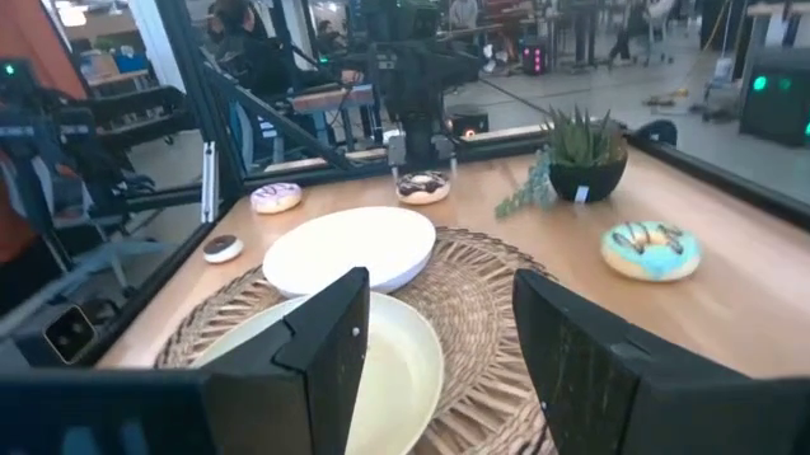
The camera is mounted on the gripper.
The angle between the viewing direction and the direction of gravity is 63°.
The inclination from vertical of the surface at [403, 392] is 82°.
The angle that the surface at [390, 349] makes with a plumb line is 73°.
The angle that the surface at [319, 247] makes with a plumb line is 76°.
